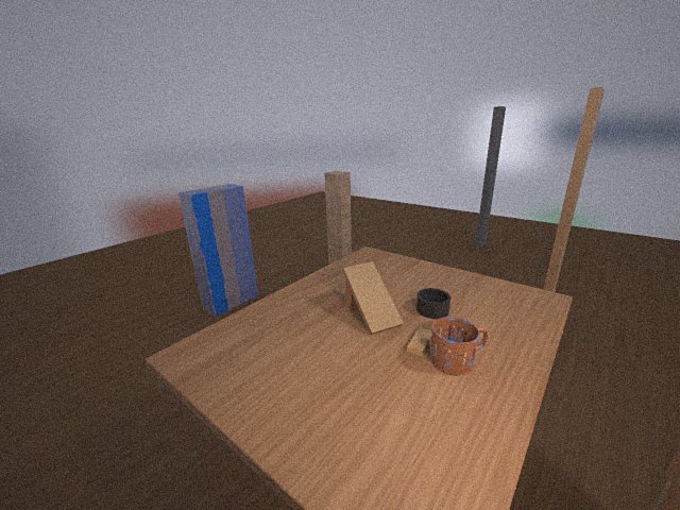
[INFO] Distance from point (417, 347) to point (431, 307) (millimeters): 166 mm
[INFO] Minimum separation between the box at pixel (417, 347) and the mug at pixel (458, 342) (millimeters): 17 mm
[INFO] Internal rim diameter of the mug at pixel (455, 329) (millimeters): 94 mm
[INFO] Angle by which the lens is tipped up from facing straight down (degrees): 68°
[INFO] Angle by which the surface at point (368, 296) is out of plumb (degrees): 55°
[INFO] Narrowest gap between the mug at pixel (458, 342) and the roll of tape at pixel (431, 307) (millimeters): 127 mm
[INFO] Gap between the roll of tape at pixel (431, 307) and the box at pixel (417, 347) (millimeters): 81 mm
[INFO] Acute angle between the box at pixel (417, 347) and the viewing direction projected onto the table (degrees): 32°
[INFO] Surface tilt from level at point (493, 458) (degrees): 0°
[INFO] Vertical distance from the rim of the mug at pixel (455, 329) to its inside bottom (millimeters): 86 mm
